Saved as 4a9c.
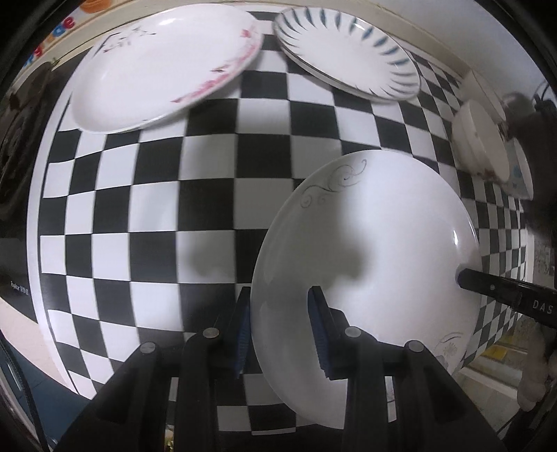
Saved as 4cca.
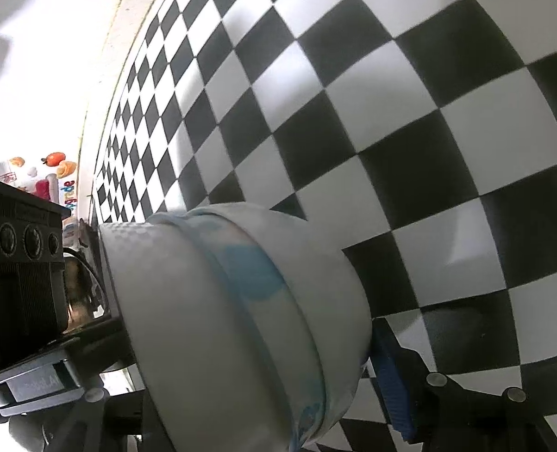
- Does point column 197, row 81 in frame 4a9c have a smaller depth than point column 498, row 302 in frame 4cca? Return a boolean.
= False
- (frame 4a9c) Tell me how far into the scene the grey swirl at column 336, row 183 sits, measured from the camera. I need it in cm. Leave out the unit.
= 14.9
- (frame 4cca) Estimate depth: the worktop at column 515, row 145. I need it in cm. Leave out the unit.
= 7.0
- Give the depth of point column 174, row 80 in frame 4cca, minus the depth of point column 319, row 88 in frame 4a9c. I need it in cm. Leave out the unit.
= 4.0
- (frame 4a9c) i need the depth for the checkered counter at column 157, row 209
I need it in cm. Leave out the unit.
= 15.7
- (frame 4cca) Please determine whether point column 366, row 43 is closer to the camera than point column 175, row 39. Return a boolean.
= True
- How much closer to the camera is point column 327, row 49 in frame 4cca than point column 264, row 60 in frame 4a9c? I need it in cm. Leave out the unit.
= 6.2
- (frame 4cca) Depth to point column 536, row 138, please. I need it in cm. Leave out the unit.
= 6.3
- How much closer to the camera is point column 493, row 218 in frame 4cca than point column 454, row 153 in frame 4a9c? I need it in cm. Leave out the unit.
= 13.7
